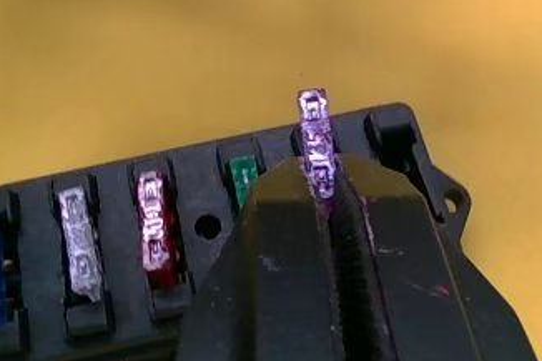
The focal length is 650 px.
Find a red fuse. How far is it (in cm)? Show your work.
Pixel: (157, 220)
Edges: (152, 171), (160, 287)
Span in the image = sqrt((160 - 152)^2 + (287 - 171)^2) = 116 px
Actual span ≈ 2.3 cm
Depth = focal length * actual span / span in the image = 650 * 2.3 / 116 = 12.9 cm
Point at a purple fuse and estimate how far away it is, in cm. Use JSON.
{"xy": [316, 132], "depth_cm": 10.1}
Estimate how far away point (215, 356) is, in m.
0.062
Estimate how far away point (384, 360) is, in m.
0.061
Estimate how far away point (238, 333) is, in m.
0.064
